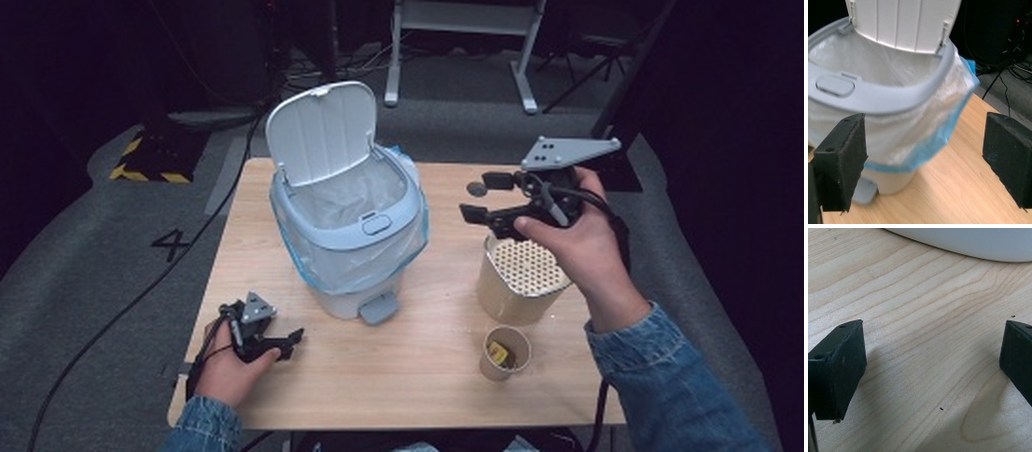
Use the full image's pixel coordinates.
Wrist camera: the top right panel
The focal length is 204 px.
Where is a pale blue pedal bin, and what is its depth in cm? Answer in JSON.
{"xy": [874, 93], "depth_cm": 19.8}
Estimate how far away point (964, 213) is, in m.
0.366
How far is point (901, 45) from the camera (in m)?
0.312
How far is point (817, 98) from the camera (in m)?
0.196
